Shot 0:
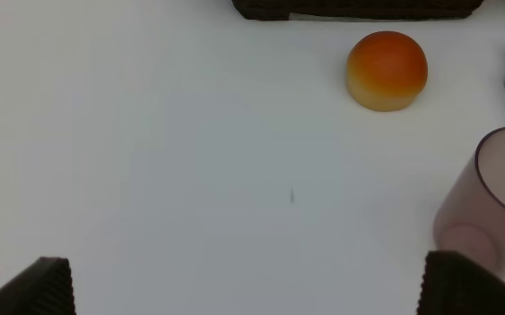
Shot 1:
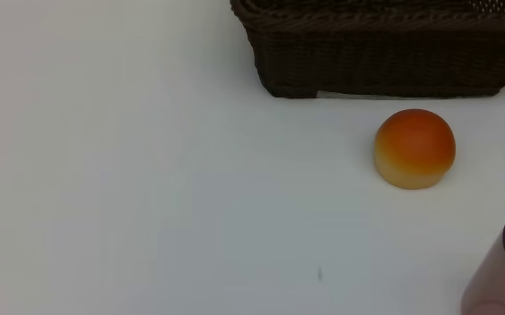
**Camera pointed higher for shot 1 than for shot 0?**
Yes.

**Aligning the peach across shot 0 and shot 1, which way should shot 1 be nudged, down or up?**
Up.

